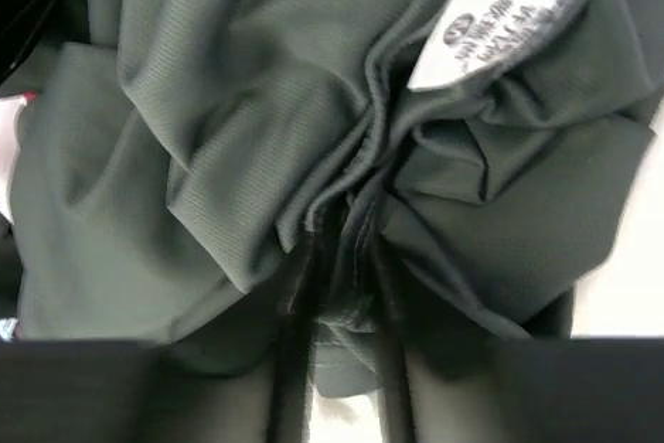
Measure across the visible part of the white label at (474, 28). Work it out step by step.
Actual span ≈ 1.8 cm
Edge pixels: (443, 11), (516, 51)
Span in pixels = √((516 − 443)² + (51 − 11)²) = 83 px
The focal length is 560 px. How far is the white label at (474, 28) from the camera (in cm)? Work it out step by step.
Distance from the camera = focal length × actual span / span in pixels = 560 × 1.8 / 83 = 12.1 cm
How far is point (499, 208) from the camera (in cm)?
15.7
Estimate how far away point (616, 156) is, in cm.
14.8
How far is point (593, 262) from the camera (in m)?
0.152
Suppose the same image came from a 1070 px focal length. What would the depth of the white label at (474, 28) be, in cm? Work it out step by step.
Distance from the camera = focal length × actual span / span in pixels = 1070 × 1.8 / 83 = 23.2 cm
